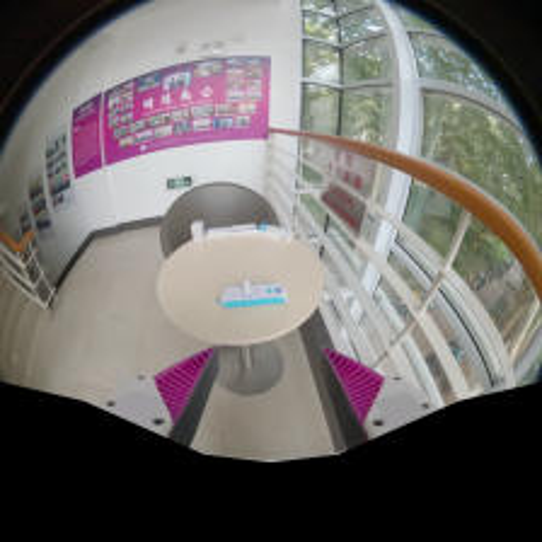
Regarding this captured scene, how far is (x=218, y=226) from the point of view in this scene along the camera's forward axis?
1463 millimetres

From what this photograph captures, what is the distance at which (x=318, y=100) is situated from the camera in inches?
80.59

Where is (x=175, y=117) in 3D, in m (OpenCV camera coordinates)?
(-1.132, -1.805, 1.798)

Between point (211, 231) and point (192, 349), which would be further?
point (192, 349)

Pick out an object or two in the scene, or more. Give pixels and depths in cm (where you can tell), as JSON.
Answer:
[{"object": "white radiator", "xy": [20, 272]}, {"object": "round white table", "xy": [218, 310], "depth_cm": 58.9}, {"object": "white power strip", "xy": [252, 298], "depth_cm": 59.5}, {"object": "curved wooden handrail", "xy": [412, 170], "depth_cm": 37.5}, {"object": "grey chair", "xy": [214, 214], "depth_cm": 144.4}]

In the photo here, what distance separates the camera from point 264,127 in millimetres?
2121

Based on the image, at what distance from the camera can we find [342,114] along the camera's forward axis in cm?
216.3

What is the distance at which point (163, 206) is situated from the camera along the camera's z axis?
2.532 metres

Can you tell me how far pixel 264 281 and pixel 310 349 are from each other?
0.760m

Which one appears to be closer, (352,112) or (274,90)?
(274,90)

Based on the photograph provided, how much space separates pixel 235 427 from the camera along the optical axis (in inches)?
36.79

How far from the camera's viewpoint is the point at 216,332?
533 millimetres

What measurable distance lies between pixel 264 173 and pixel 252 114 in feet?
2.616

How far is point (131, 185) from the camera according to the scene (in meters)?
2.206

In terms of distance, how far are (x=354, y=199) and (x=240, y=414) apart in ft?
4.052

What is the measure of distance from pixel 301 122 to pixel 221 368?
2.860 meters

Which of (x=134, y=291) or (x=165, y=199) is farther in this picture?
(x=165, y=199)

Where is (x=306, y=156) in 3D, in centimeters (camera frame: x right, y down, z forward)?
(47.9, -157.4, 259.4)
